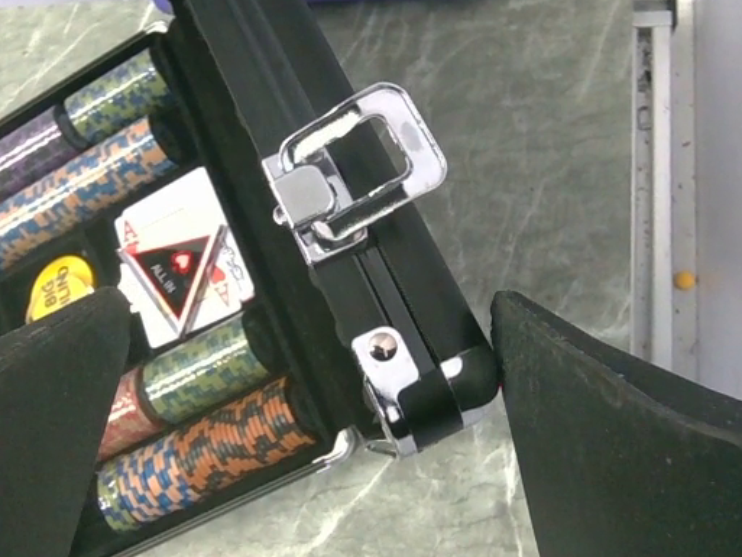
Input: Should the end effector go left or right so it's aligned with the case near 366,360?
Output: right
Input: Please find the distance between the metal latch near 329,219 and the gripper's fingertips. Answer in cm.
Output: about 2.4 cm
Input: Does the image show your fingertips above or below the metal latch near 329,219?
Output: below
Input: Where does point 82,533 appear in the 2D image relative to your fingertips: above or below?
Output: below
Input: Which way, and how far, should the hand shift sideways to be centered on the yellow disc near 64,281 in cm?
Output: left 17.1 cm
